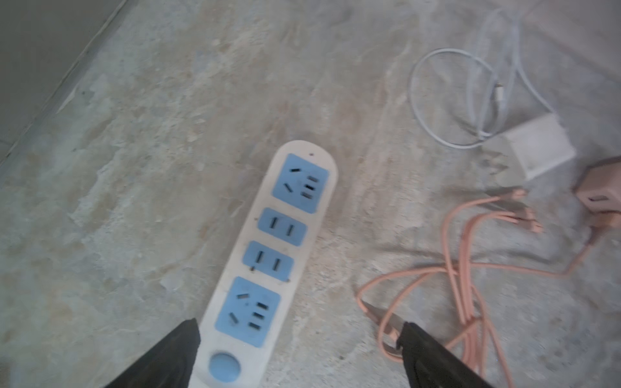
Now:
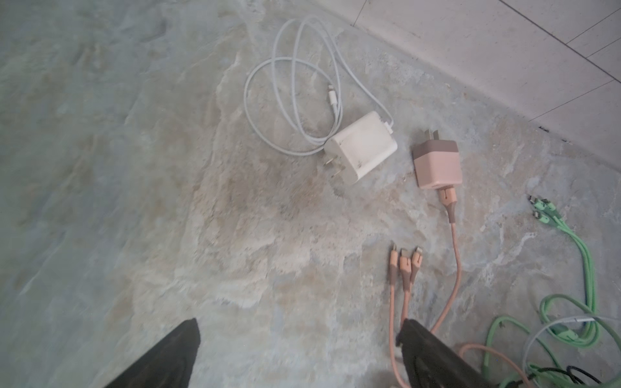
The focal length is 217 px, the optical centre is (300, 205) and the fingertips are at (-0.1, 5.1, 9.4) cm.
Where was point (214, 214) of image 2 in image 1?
[372, 187]
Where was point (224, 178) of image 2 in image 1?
[384, 157]
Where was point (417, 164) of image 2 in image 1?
[586, 180]
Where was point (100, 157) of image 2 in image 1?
[291, 120]
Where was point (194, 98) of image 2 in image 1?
[367, 79]
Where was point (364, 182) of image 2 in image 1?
[522, 187]
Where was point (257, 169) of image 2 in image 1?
[414, 154]
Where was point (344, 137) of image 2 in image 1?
[517, 136]
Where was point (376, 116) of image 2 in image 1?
[555, 119]
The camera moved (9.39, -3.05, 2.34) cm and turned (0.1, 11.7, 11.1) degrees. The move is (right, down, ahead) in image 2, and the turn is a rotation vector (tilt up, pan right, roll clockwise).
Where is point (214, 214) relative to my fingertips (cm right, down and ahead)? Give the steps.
Same point in image 1: (372, 187)
Lens distortion: small
Corrected for the turn = (372, 187) rotated by (-0.1, -11.7, -11.1) degrees = (321, 179)
Disparity in x = 321 - 214 = 107 px
Pixels from centre = 321 - 300 = 21 px
Depth = (focal length * move right - pixels from centre * move ahead) / disparity = (217 * 9.39 - 21 * 2.34) / 107 = (2037.63 - 49.14) / 107 = 1988.49 / 107 = 18.6 cm
Right of the camera = (x - centre x) * depth / focal length = (214 - 300) * 18.6 / 217 = -7.4 cm
Down from the camera = (y - centre y) * depth / focal length = (214 - 205) * 18.6 / 217 = 0.8 cm
From the fingertips = (right, down, depth) - fingertips = (-7.4, 0.8, 18.6) - (-0.1, 5.1, 9.4) = (-7.3, -4.3, 9.2) cm
Would the fingertips close on that exact spot? no
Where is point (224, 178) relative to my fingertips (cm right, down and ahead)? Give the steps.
Same point in image 1: (384, 157)
Lens distortion: small
Corrected for the turn = (384, 157) rotated by (-0.1, -11.7, -11.1) degrees = (326, 149)
Disparity in x = 326 - 224 = 102 px
Pixels from centre = 326 - 300 = 26 px
Depth = (focal length * move right - pixels from centre * move ahead) / disparity = (217 * 9.39 - 26 * 2.34) / 102 = (2037.63 - 60.84) / 102 = 1976.79 / 102 = 19.4 cm
Right of the camera ~ -6.7 cm
Down from the camera ~ -2.2 cm
From the fingertips = (right, down, depth) - fingertips = (-6.7, -2.2, 19.4) - (-0.1, 5.1, 9.4) = (-6.6, -7.3, 10.0) cm
Would the fingertips close on that exact spot? no
